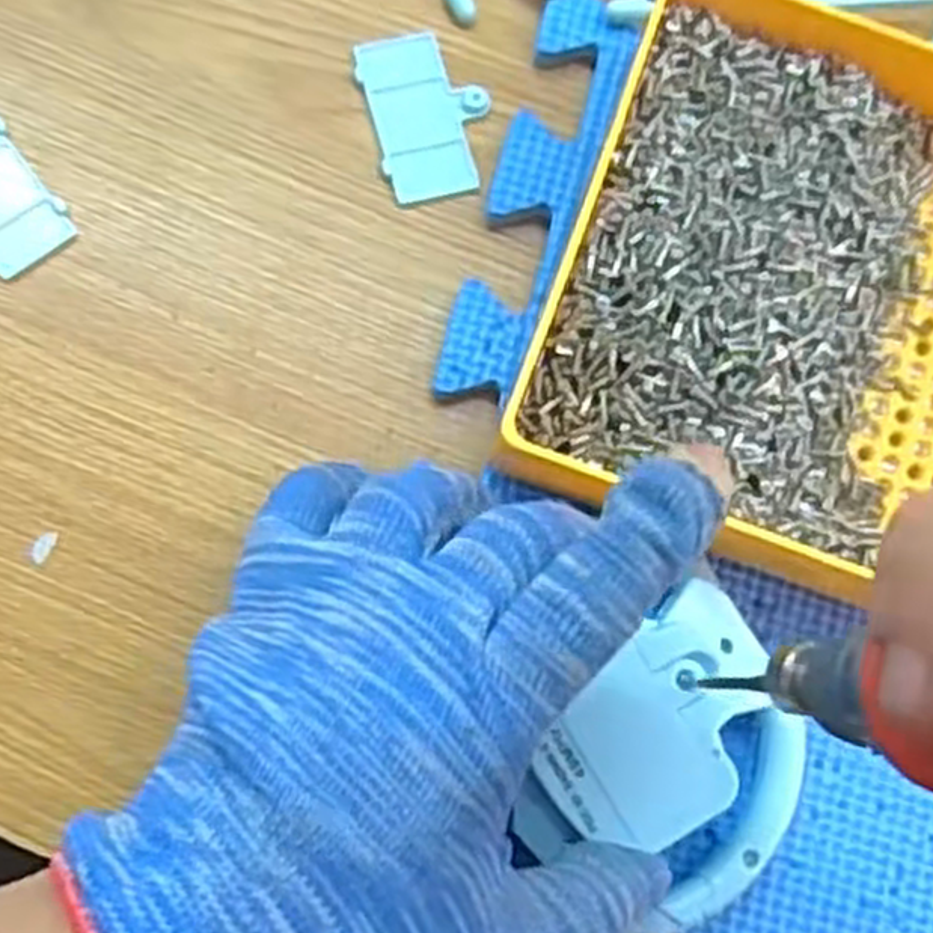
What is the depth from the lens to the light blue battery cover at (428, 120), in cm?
34.5
